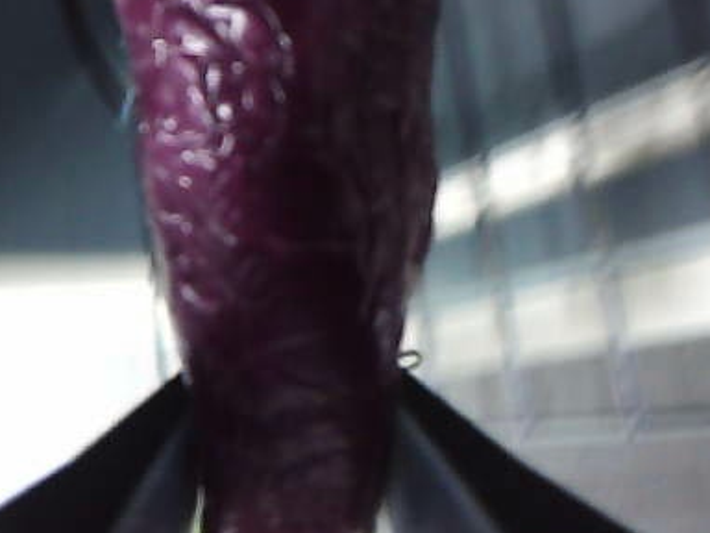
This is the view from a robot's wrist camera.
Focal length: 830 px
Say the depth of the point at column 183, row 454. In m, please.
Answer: 0.111
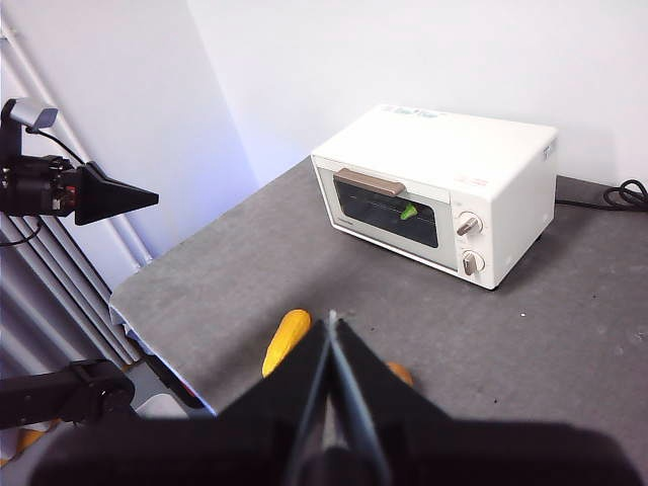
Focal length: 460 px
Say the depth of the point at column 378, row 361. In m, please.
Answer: 0.100
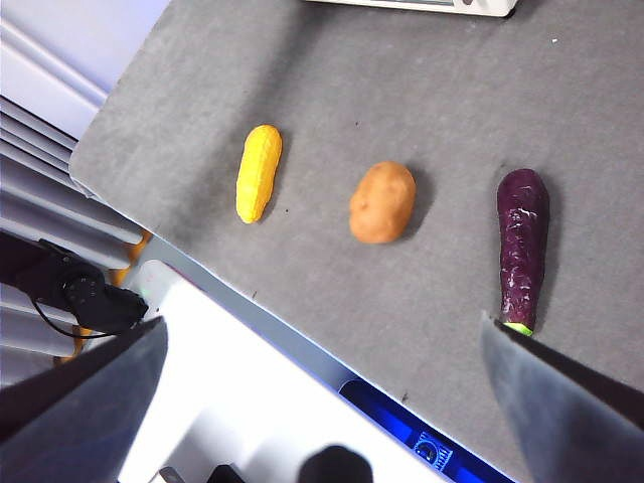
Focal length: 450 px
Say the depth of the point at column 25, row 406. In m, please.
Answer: 0.079
